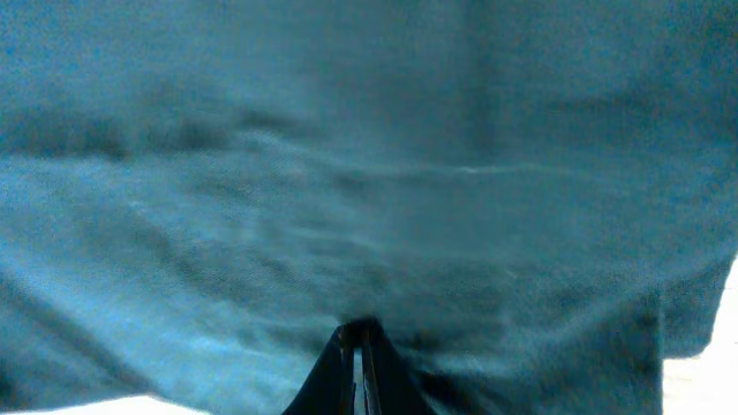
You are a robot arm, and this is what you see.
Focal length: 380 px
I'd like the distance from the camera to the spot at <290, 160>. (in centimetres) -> 9.8
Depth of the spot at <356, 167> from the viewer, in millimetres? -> 96
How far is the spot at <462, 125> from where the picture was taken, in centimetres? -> 8.5
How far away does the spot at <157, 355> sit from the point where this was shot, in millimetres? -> 151
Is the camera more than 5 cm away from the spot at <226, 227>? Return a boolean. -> True
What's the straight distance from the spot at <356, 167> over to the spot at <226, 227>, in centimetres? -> 4.6
